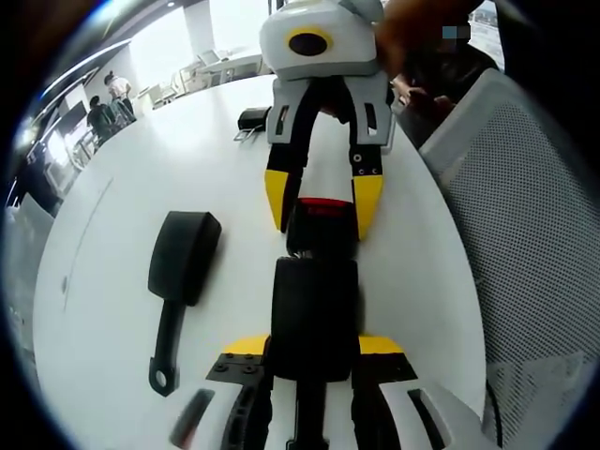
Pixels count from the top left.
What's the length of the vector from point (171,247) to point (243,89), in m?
0.456 meters
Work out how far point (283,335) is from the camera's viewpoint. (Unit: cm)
8.9 centimeters
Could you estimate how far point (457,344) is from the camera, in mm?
103 millimeters
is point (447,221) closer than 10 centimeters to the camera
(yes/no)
no
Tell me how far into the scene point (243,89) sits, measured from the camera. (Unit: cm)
36.8 centimeters
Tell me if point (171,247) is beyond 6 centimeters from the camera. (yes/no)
yes
